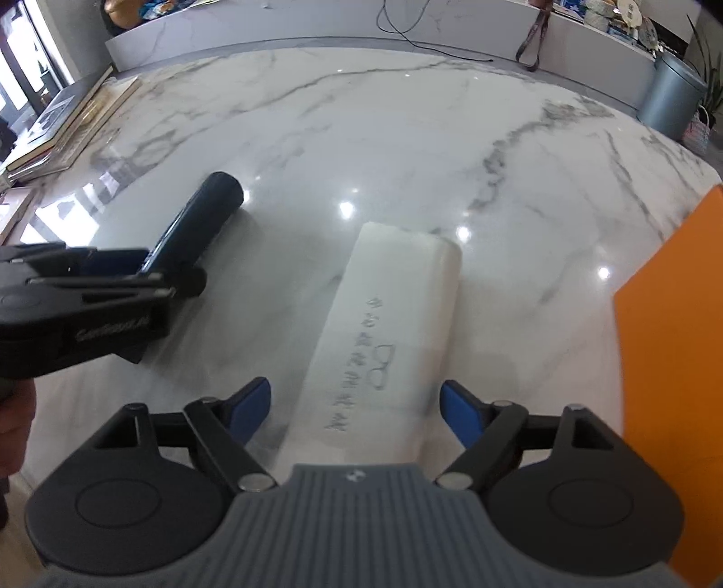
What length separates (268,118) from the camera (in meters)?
0.28

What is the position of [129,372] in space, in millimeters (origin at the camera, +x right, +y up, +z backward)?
(-148, -44, -183)

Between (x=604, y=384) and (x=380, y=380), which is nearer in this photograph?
(x=380, y=380)

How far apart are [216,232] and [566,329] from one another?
23.0cm

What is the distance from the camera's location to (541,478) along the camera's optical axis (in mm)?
53

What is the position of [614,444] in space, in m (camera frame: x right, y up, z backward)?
(0.064, -0.034, -0.060)

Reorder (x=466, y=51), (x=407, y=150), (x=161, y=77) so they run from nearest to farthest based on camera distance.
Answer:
(x=407, y=150), (x=161, y=77), (x=466, y=51)

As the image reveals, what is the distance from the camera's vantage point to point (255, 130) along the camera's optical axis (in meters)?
0.28

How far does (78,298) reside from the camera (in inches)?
3.59

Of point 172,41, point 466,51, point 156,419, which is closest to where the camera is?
point 156,419

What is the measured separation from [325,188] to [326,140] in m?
0.06

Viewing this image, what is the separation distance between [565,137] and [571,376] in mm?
239

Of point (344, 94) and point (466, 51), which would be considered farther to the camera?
point (466, 51)

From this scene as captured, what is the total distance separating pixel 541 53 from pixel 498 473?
166.5 cm

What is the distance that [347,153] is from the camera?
250mm

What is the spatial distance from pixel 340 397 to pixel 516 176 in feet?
0.71

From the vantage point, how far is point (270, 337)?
18.8 centimetres

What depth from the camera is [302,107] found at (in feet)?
0.94

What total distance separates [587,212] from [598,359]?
121 mm

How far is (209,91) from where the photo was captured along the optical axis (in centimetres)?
32.9

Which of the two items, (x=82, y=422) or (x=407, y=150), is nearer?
(x=82, y=422)

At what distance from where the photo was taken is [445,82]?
0.30m

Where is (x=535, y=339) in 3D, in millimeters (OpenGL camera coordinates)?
(104, -20, -177)
